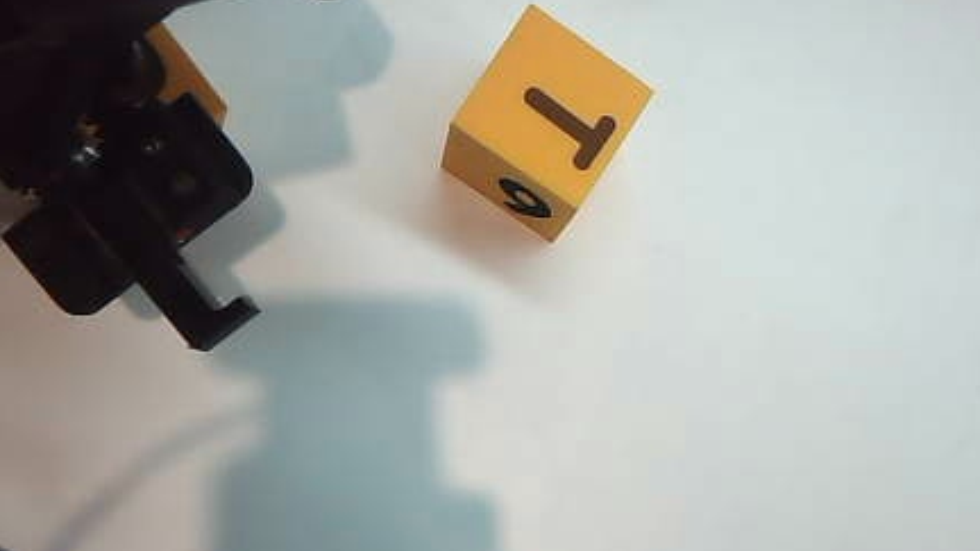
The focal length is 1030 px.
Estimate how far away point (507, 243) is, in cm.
38.8
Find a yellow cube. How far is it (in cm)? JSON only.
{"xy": [552, 109], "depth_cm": 34.2}
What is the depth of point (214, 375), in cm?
36.6
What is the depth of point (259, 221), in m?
0.373
